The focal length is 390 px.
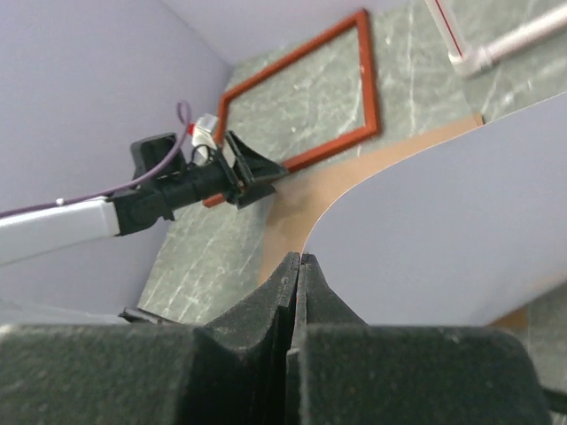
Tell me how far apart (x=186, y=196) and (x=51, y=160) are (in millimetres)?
363

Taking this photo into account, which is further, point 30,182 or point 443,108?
point 30,182

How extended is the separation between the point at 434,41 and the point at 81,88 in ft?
2.35

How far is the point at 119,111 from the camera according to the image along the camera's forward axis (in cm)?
89.8

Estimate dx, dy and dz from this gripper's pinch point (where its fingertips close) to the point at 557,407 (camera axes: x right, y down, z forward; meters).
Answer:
(0.254, 0.168, 0.193)

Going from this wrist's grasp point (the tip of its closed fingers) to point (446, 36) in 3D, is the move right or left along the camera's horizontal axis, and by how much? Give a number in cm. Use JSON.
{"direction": "right", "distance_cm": 21.9}

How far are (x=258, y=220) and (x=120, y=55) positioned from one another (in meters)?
0.51

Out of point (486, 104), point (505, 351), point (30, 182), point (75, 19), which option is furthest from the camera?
point (75, 19)

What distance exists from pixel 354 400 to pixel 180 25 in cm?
113.3

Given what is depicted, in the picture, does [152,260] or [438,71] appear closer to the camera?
[438,71]

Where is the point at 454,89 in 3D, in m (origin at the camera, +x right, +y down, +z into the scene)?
(0.267, -0.192, 0.579)

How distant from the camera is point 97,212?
538mm

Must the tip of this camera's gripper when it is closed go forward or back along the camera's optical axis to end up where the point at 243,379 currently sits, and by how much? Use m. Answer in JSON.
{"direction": "back", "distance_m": 0.099}

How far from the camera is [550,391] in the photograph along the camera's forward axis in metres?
0.35

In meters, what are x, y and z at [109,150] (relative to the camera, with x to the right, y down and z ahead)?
(-0.384, -0.137, 0.883)

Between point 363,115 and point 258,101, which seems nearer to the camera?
point 363,115

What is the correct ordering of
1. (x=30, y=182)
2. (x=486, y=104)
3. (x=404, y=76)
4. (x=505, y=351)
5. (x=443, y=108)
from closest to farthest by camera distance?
(x=505, y=351) → (x=486, y=104) → (x=443, y=108) → (x=404, y=76) → (x=30, y=182)

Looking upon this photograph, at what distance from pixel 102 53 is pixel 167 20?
20.5cm

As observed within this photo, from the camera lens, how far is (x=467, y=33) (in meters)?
0.60

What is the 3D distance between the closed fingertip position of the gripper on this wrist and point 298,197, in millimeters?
561

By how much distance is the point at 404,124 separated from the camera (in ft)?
2.02

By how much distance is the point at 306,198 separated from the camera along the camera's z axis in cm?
69.3

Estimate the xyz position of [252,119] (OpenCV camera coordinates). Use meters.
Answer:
(-0.073, -0.220, 0.920)

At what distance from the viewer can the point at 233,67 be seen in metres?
1.12

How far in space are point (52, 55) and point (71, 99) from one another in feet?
0.29

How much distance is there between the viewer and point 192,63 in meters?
1.04

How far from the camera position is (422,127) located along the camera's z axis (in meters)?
0.59
